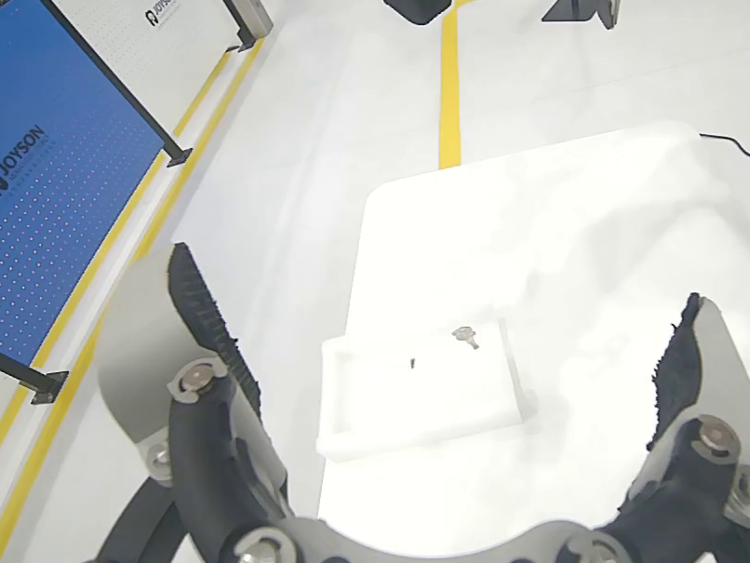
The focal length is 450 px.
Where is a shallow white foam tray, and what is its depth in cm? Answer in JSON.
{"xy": [379, 403], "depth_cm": 59.0}
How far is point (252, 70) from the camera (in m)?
3.335
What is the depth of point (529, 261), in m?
0.674
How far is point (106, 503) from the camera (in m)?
1.381
